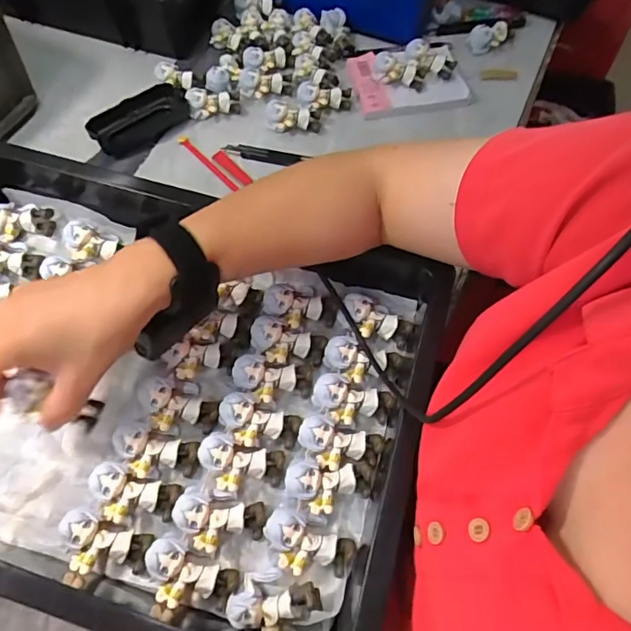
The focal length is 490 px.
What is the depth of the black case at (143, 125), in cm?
58.8
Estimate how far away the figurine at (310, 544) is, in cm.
34.7
